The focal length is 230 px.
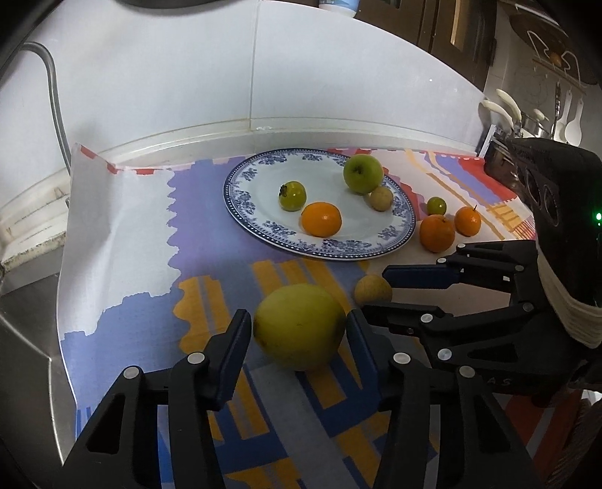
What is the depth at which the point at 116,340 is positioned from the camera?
11.6cm

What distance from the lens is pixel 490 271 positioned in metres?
0.11

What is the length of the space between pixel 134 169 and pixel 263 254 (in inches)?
8.14

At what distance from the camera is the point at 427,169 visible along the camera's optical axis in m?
0.39

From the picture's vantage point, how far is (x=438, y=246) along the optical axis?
7.88 inches

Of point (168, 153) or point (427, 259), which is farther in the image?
point (168, 153)

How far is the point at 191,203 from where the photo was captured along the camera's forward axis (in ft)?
0.74

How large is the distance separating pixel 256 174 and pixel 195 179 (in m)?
0.08

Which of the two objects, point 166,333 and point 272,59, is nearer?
point 166,333

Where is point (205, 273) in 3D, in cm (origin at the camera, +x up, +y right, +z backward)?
(-1.3, -7.0, -16.7)

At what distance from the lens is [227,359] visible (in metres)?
0.08

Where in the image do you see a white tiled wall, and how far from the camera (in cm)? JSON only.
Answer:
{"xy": [169, 75], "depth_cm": 17.9}

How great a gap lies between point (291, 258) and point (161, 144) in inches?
9.03

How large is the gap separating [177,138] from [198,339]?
25.2 cm

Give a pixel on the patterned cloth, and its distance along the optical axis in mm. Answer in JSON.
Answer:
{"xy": [143, 241], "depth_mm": 182}

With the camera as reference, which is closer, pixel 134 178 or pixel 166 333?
pixel 166 333

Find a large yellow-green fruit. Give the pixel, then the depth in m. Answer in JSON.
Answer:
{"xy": [300, 326], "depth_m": 0.102}

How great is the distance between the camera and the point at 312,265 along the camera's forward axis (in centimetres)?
18.3

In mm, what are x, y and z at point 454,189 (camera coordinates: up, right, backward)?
(126, 294, -350)

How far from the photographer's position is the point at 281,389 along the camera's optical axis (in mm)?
116
